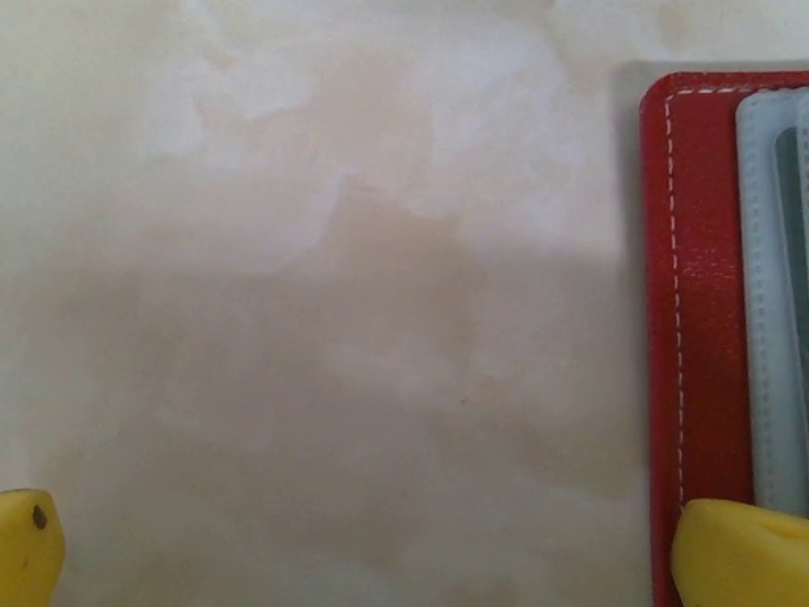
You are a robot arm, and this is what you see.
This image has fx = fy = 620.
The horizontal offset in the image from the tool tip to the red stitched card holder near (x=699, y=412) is 50 millimetres to the right.
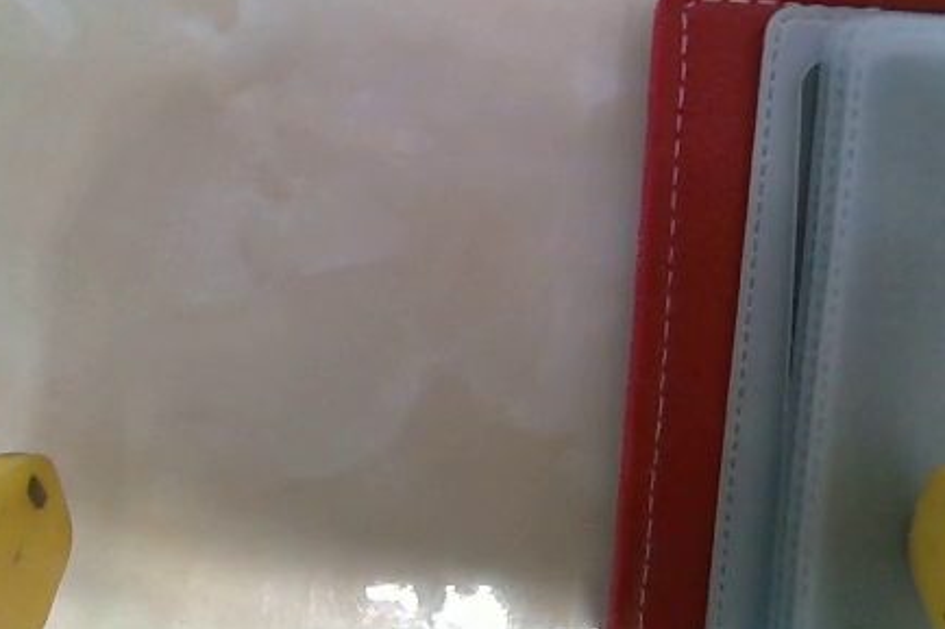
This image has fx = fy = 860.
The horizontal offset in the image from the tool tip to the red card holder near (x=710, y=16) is 25 millimetres to the right.
